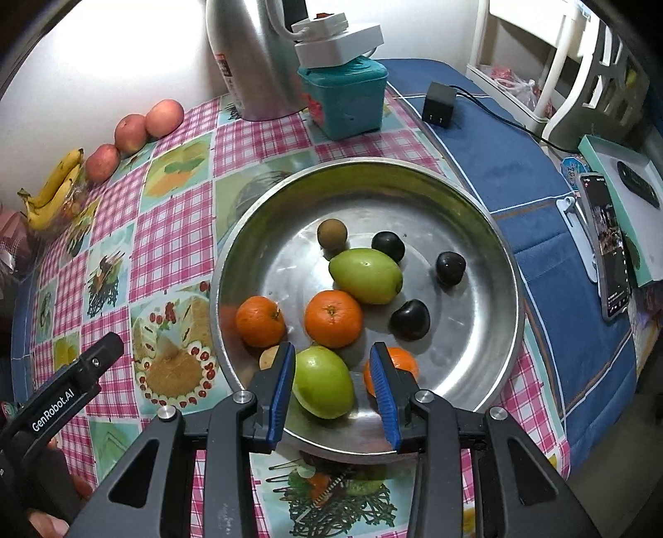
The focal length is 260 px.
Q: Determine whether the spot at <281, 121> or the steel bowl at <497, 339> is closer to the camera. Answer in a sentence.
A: It looks like the steel bowl at <497, 339> is nearer.
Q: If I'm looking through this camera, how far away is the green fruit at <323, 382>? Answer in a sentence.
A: It's 0.145 m away.
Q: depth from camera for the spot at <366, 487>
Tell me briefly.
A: Looks like 0.137 m.
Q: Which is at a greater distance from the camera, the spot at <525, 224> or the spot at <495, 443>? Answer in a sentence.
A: My answer is the spot at <525, 224>.
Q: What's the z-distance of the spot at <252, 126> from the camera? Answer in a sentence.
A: That's 0.289 m.
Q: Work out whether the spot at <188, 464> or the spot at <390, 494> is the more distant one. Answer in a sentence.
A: The spot at <390, 494> is further.
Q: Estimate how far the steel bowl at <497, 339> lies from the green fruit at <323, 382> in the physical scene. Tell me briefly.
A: Somewhere around 0.128 m.
